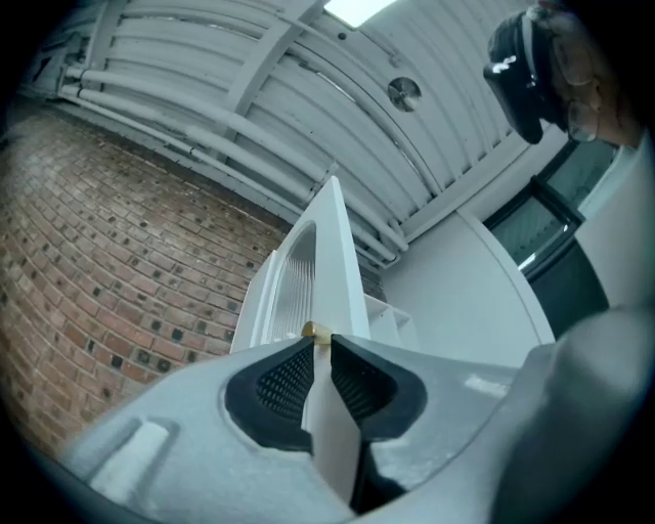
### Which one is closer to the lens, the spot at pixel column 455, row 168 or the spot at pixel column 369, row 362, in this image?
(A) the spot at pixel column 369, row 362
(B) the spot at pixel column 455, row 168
(A) the spot at pixel column 369, row 362

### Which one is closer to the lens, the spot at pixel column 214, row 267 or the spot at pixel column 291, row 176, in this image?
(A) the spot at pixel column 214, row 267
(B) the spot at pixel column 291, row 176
(A) the spot at pixel column 214, row 267

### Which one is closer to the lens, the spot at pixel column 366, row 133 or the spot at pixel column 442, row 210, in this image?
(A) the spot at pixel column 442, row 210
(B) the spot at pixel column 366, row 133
(B) the spot at pixel column 366, row 133

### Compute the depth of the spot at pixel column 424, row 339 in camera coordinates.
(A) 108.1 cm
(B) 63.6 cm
(A) 108.1 cm

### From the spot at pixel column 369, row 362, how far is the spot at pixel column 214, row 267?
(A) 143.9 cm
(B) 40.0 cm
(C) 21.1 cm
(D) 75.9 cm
(D) 75.9 cm

